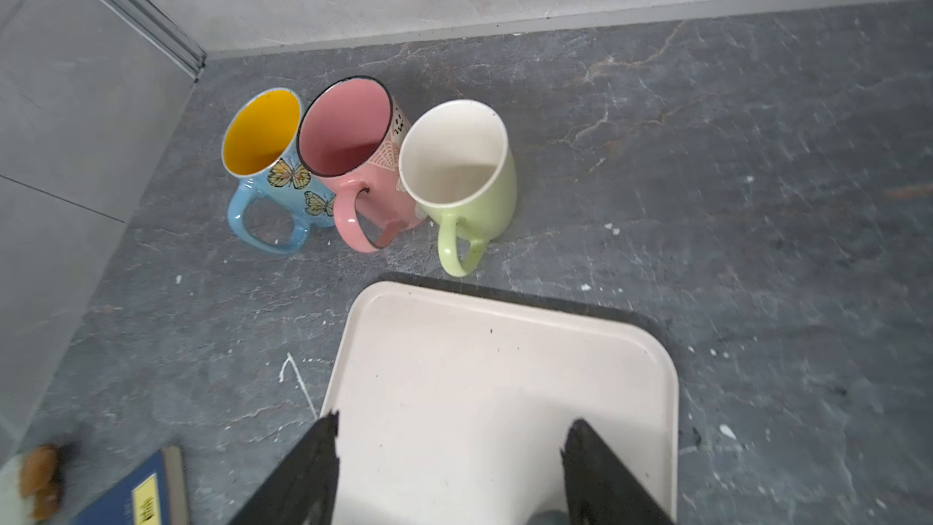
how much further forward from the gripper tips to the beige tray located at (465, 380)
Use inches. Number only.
6.2
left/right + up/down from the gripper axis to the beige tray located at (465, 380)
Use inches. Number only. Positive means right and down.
(0.3, 6.2)
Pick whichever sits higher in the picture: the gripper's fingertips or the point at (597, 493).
the gripper's fingertips
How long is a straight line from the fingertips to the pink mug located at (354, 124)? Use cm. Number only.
28.7
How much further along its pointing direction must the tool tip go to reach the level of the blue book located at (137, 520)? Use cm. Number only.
12.6
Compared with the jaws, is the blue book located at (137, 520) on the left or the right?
left
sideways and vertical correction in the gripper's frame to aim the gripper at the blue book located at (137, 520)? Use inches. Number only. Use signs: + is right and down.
(-11.5, 11.5)
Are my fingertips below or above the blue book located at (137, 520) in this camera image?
above
